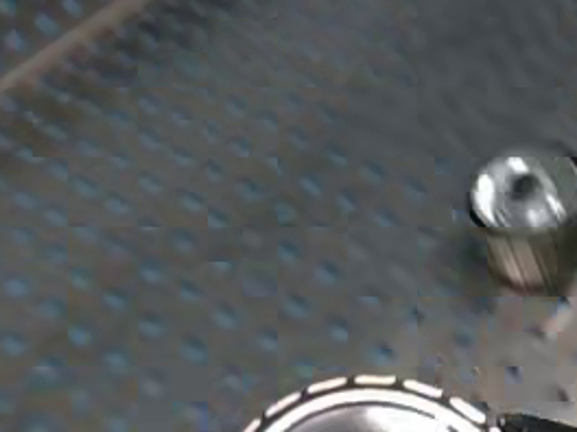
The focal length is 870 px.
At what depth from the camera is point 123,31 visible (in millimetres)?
455

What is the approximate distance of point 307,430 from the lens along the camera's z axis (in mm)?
98

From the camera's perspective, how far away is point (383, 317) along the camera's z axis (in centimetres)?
31.4

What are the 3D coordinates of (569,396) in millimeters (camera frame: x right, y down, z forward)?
(94, 60, 284)

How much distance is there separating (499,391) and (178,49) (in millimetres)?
244

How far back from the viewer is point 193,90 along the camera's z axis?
41.7 cm

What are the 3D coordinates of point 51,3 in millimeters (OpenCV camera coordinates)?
(-119, -106, 452)

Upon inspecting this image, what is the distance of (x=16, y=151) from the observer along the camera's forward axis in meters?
0.391

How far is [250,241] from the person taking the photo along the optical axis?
34.7cm

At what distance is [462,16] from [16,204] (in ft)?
0.781

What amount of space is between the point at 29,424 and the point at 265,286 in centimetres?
10.0

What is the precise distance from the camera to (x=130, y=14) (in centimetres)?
46.5

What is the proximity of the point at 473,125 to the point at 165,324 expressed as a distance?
0.166 meters

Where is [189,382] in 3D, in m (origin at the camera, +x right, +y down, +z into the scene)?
(-0.034, 0.059, 0.298)

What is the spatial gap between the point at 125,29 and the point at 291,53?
88 mm

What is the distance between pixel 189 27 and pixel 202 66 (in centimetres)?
3.5

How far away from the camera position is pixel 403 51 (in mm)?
434

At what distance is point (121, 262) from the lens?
342mm
